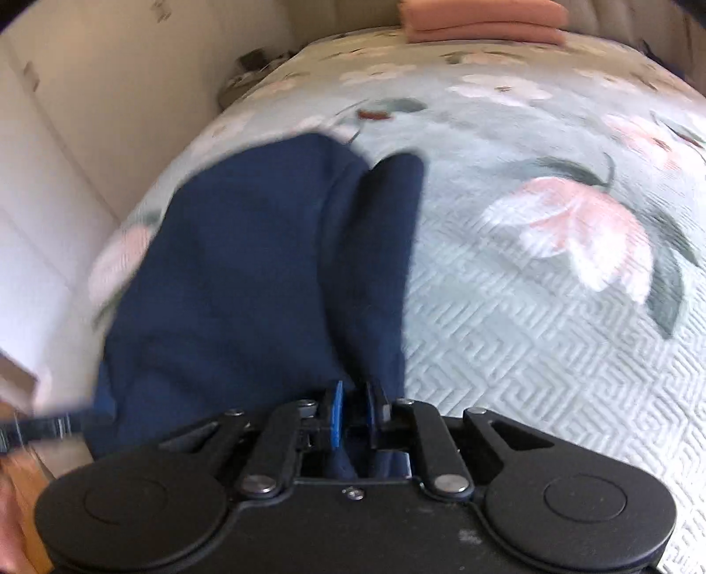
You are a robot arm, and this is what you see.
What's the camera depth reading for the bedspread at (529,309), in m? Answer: 0.218 metres
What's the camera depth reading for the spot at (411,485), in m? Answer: 0.059 metres
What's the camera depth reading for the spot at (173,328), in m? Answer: 0.165 metres
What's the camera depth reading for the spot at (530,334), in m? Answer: 0.207 metres
